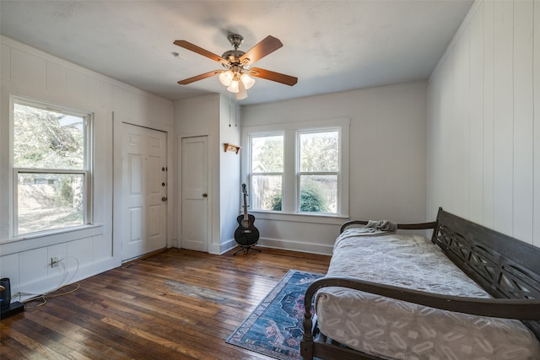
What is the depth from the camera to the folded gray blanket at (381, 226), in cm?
274.4
